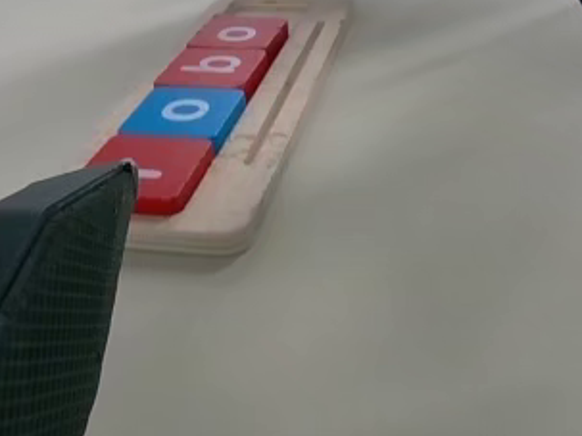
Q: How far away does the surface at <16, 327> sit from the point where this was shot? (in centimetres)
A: Close to 6.8 centimetres.
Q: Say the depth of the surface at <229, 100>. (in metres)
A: Depth: 0.225 metres.
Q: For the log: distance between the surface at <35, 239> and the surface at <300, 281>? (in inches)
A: About 4.2 inches.
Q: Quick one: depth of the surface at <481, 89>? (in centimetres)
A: Looks like 24.7 centimetres.
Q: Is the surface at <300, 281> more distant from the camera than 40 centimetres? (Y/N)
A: N
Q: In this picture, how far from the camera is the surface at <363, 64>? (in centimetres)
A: The camera is 26.9 centimetres from the surface at <363, 64>.
